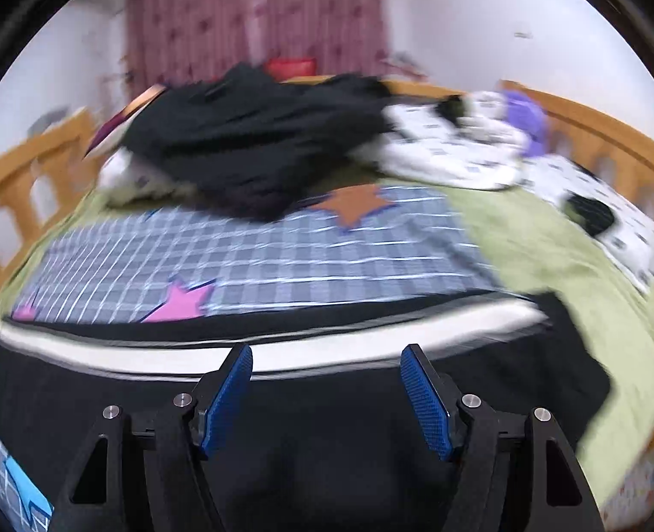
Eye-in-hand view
Along the camera's viewing axis, pixel x=379, y=353 is 21.1 centimeters out.
The distance between the lens and pixel x=261, y=397 is 19.3 centimeters.
The photo places pixel x=421, y=197 at a depth of 44.1 centimeters.
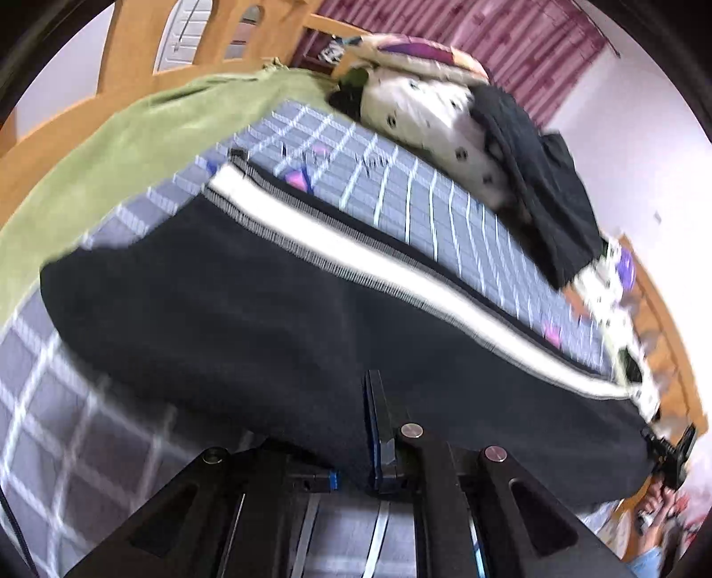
Along the camera's viewing axis, pixel x=473, y=123 is 44.0 centimeters out.
The distance between the lens and pixel x=429, y=98 is 43.7 centimeters.
The photo places pixel x=284, y=530 at a depth of 4.3 centimeters.
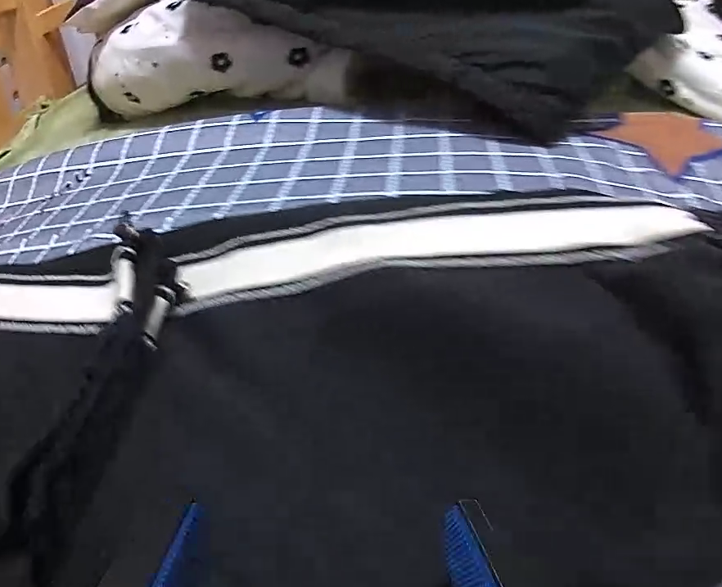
Along the camera's viewing axis, pixel x=41, y=409 is 20.5 centimeters out.
The distance between the lens and pixel x=539, y=280 is 22.9 centimeters.
The photo places pixel x=421, y=99 at a depth of 52.3 centimeters.
